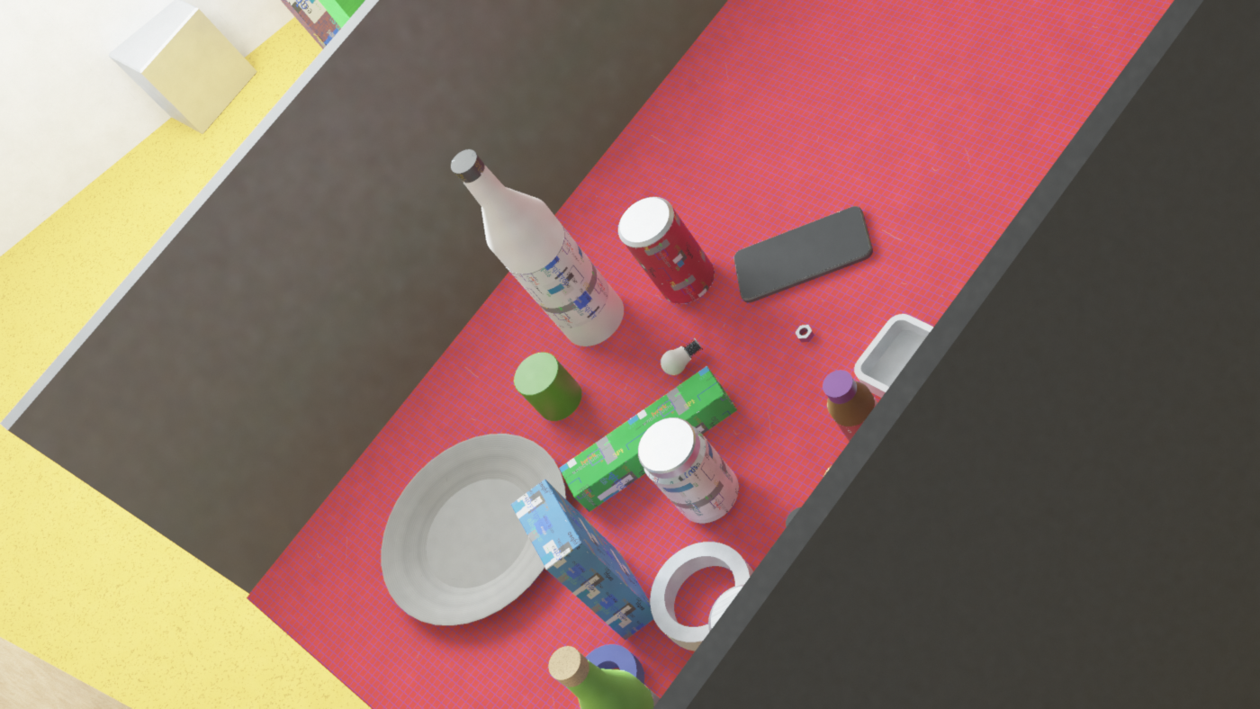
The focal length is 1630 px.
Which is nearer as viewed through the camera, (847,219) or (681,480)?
(681,480)

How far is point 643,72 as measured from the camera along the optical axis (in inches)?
90.18

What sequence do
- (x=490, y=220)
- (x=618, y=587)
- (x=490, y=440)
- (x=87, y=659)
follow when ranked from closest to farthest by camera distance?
1. (x=618, y=587)
2. (x=490, y=220)
3. (x=490, y=440)
4. (x=87, y=659)

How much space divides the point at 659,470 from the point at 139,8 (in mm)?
2500

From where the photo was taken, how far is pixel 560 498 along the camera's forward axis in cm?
157.0

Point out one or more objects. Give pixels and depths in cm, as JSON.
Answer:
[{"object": "jar", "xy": [688, 470], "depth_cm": 159.4}, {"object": "bottle", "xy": [543, 255], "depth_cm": 174.0}]

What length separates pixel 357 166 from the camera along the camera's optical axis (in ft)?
6.597

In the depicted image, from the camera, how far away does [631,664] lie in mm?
1598

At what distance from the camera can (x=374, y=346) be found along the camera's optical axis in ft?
7.017

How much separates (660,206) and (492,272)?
52.3cm

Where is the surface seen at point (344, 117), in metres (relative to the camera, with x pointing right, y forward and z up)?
(-0.345, 1.969, 0.286)

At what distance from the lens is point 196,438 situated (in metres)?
1.997

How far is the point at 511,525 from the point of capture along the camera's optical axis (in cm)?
177.5

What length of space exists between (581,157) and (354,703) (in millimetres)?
1027

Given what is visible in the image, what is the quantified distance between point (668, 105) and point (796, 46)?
0.173 meters

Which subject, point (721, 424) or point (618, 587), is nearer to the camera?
point (618, 587)

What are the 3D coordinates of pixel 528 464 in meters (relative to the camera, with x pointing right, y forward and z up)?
(-0.111, 1.797, -0.121)

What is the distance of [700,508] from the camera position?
5.379 ft
